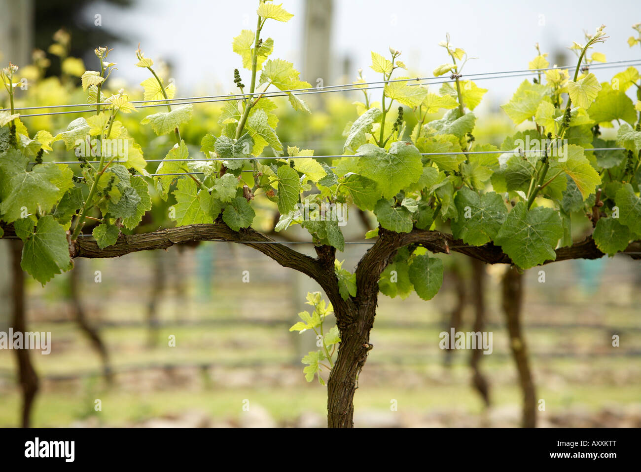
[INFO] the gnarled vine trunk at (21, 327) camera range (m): 2.399
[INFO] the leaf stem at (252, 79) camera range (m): 1.208
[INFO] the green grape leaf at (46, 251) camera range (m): 1.132
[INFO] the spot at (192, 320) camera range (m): 3.475
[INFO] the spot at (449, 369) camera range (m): 3.296
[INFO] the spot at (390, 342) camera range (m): 3.479
